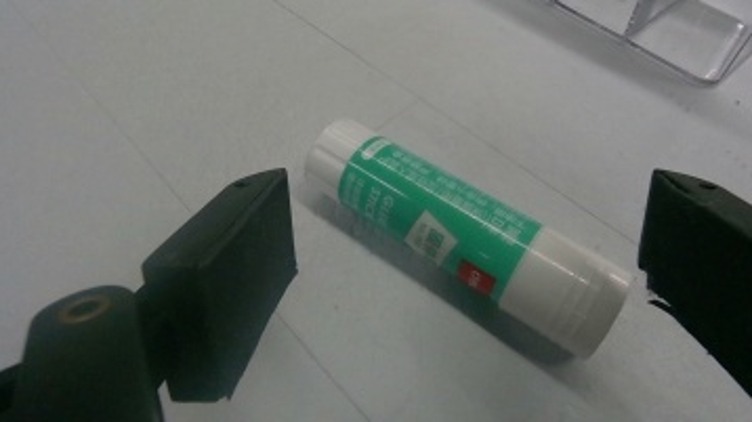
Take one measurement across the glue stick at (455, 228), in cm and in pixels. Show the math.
Real size: about 9.6 cm
Edges: (314, 143), (612, 323)
Size in the image = sqrt((612 - 314)^2 + (323 - 143)^2) = 348 px
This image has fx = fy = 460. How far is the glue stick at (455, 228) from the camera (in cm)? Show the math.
Depth = focal length * real size / size in the image = 460 * 9.6 / 348 = 12.7 cm
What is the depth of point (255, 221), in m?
0.079
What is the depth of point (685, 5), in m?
0.191
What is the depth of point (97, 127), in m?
0.179
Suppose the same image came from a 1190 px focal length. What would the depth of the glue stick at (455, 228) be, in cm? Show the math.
Depth = focal length * real size / size in the image = 1190 * 9.6 / 348 = 32.8 cm
